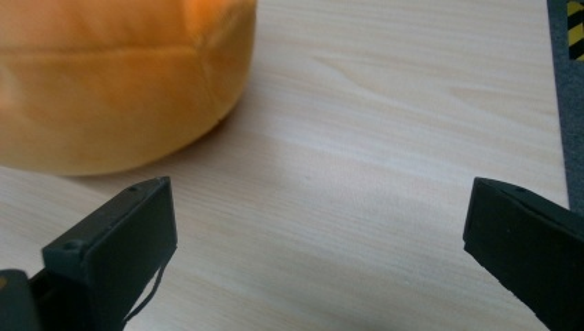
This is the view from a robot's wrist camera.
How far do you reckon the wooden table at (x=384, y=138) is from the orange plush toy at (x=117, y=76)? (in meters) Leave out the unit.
0.131
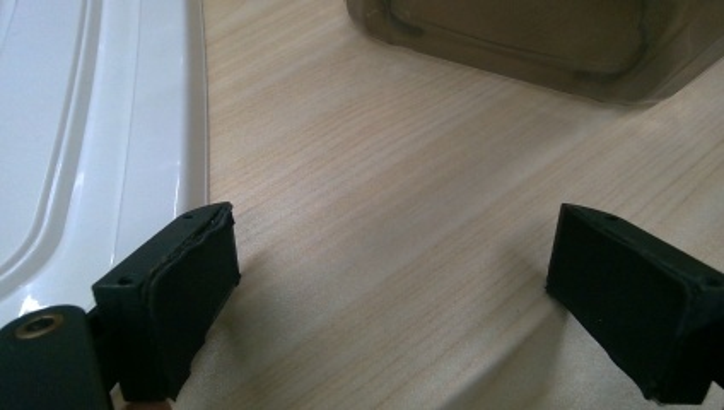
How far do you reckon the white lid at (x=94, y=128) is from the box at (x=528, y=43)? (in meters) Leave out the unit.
0.155
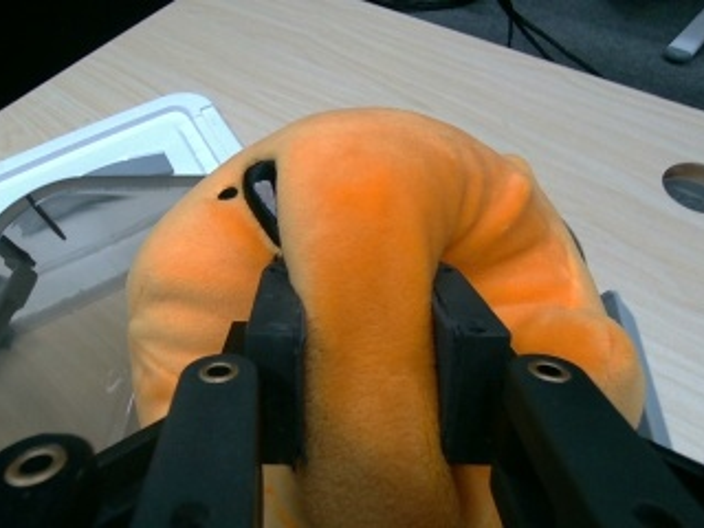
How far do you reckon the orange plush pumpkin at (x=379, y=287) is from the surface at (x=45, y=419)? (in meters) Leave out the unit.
0.285
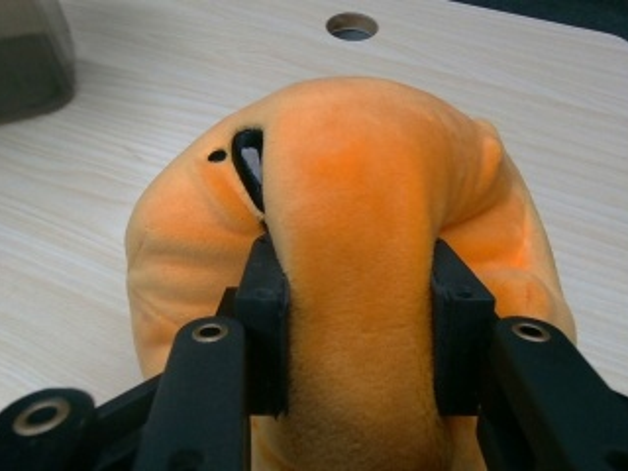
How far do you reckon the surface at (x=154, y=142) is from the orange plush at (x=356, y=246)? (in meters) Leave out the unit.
0.269
